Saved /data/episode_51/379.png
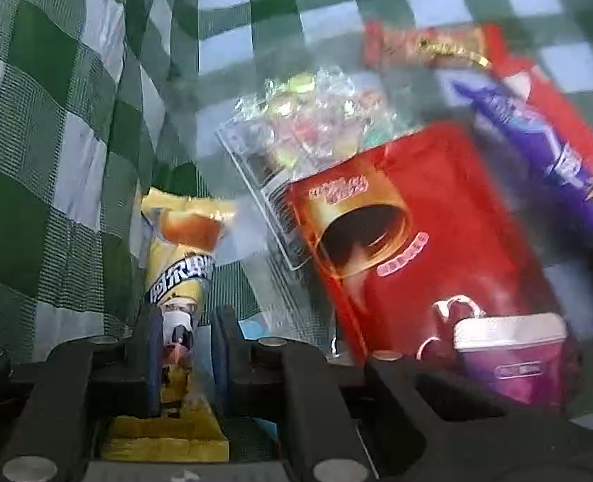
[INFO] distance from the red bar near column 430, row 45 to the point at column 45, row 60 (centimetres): 18
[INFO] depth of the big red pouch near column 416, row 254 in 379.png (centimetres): 18
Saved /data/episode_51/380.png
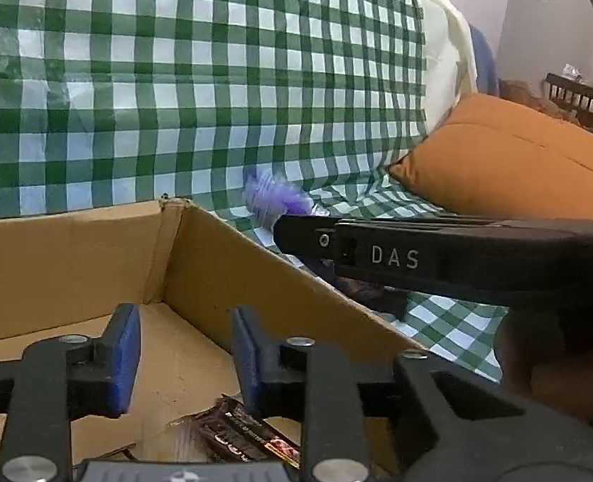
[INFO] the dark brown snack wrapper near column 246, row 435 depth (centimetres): 35
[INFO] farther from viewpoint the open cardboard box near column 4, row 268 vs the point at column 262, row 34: point at column 262, row 34
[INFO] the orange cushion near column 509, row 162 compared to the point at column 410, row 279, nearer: point at column 410, row 279
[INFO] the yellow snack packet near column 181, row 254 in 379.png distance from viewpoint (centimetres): 16
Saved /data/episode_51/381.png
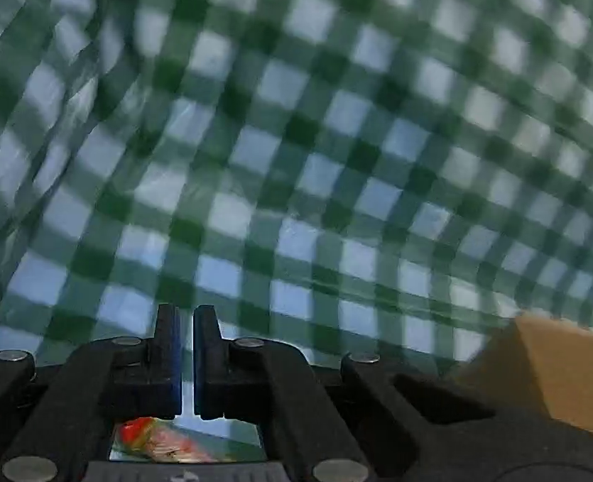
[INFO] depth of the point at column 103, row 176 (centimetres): 39
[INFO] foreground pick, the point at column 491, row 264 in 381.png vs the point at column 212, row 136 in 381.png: point at column 212, row 136 in 381.png
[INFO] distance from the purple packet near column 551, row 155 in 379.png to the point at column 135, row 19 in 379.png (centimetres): 18
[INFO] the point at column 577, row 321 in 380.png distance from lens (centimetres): 16
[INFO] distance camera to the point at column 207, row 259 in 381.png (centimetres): 41
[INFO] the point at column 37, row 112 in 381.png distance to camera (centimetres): 25
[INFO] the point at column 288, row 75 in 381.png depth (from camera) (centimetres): 42
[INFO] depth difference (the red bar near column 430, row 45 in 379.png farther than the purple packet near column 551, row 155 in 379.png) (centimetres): 6
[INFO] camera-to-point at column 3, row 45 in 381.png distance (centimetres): 24
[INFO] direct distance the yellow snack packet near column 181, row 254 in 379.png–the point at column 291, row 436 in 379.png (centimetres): 9
